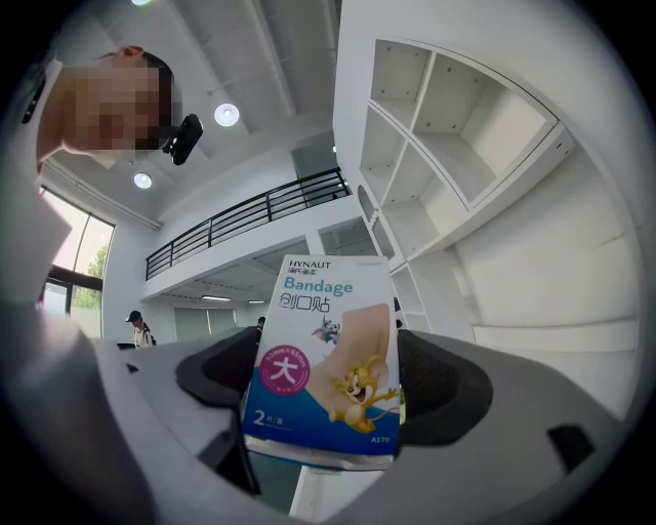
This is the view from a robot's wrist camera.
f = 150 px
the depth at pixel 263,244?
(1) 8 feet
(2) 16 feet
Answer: (1) 8 feet
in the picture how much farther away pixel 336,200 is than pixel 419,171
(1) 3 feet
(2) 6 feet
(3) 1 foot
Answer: (2) 6 feet
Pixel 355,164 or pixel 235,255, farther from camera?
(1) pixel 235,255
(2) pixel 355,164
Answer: (1) pixel 235,255
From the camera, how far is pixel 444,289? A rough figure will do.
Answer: 2 feet
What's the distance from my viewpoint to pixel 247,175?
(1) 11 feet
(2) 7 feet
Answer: (1) 11 feet
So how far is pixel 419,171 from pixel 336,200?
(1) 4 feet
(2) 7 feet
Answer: (2) 7 feet
